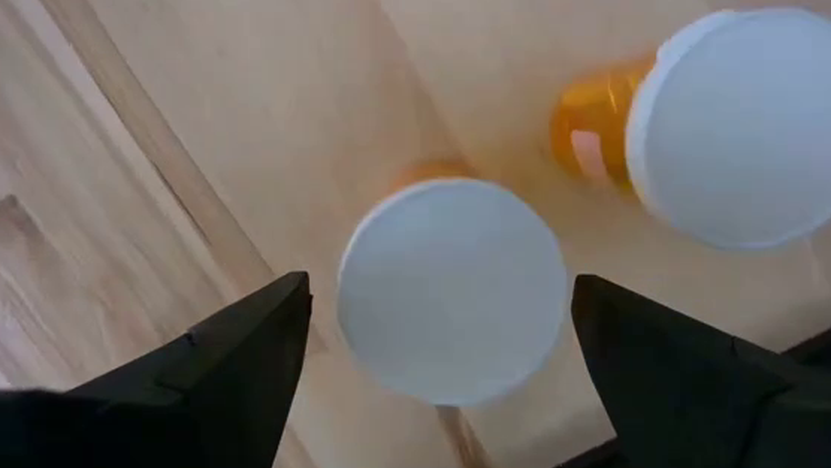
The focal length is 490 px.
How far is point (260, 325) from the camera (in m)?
0.077
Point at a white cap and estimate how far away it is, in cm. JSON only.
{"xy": [755, 124], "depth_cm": 9.7}
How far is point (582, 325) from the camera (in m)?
0.102
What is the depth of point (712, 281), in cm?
17.7
